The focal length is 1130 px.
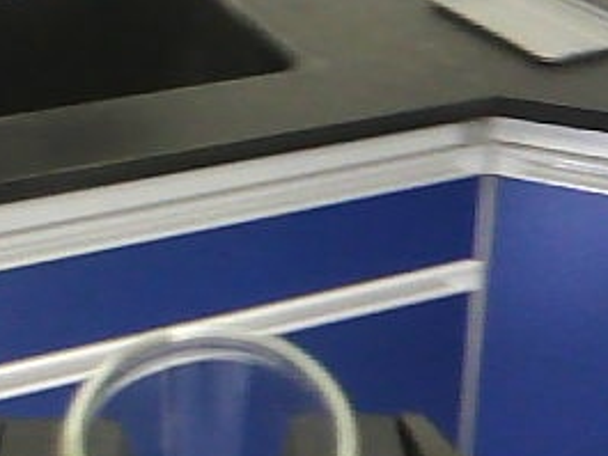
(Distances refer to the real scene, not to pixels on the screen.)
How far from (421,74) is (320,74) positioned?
4.14 inches

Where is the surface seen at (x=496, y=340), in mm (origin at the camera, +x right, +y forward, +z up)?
(218, 1326, -128)

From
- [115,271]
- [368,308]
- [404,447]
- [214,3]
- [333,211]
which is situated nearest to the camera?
[404,447]

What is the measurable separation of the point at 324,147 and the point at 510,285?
300 millimetres

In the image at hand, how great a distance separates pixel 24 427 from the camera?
11.3 centimetres

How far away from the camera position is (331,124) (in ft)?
3.593

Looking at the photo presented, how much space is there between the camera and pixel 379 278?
1241 mm

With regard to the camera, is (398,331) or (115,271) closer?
(115,271)

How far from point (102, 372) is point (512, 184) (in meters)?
1.142

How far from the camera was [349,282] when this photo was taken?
1.227m

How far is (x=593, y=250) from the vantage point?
1.225m

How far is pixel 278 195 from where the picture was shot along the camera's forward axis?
113.5 cm

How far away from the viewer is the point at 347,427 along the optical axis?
10.6cm

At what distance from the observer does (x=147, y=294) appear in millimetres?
1125

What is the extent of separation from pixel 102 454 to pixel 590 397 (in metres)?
1.267

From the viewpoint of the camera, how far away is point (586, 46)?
1.247m

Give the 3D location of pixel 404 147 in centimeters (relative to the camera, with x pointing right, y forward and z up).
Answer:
(10.2, 116.6, 8.2)

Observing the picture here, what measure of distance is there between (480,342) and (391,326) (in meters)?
0.121

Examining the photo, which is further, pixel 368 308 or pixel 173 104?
pixel 368 308

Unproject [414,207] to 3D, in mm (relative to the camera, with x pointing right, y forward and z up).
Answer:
(116, 1217, 22)

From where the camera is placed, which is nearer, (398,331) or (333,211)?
(333,211)

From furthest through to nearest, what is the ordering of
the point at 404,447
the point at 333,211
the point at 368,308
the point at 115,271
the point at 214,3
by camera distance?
the point at 214,3, the point at 368,308, the point at 333,211, the point at 115,271, the point at 404,447

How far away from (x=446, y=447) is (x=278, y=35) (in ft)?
3.995
